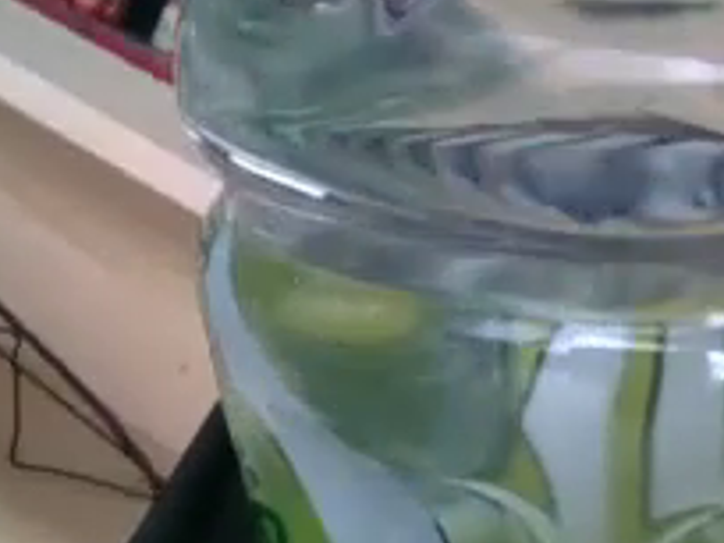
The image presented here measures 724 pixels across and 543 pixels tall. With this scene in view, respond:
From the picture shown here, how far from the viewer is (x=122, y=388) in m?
0.705

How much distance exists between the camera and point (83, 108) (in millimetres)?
597

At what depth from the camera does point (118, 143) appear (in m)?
0.589

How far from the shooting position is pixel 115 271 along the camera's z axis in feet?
2.300
